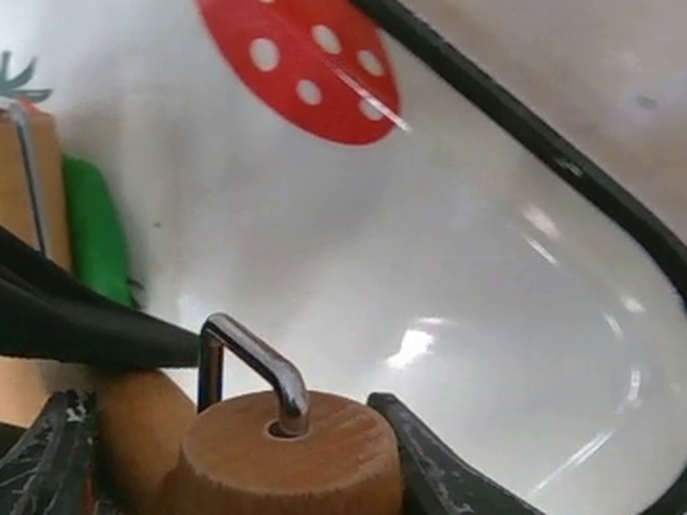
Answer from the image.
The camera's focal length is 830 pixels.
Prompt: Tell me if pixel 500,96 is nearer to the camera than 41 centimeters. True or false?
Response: true

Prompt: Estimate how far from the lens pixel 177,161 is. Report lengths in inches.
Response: about 8.5 inches

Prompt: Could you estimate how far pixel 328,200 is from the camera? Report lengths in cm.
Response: about 19.7 centimeters

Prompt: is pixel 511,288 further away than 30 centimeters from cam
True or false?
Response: false

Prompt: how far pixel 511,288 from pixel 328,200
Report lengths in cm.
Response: about 4.7 centimeters

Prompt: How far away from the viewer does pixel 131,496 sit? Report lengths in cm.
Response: about 13.2 centimeters

